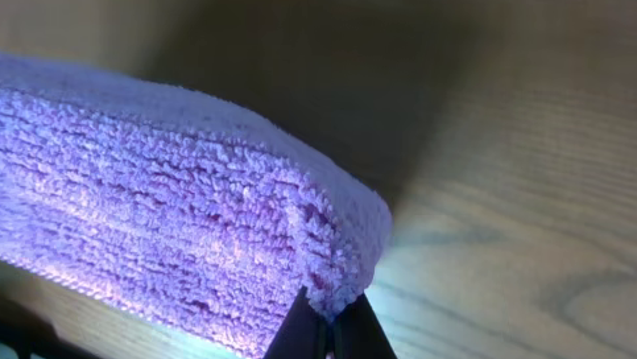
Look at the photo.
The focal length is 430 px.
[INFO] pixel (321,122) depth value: 30.9 centimetres
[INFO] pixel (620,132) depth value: 25.8 centimetres
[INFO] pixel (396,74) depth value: 29.1 centimetres
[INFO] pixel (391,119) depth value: 29.5 centimetres
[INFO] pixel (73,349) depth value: 39.2 centimetres
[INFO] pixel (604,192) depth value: 26.4 centimetres
